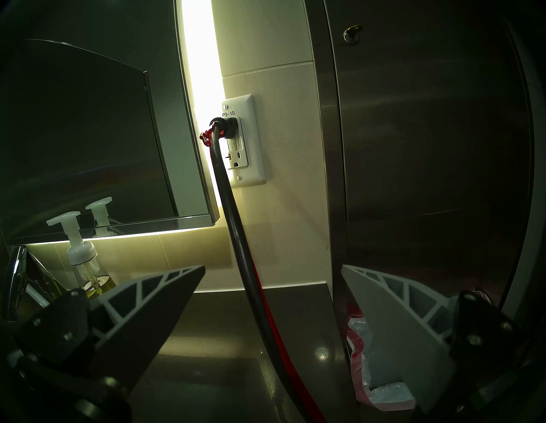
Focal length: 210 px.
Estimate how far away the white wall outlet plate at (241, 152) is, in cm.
28.6
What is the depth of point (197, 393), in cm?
19.6
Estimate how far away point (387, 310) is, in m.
0.070
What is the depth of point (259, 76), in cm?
25.8
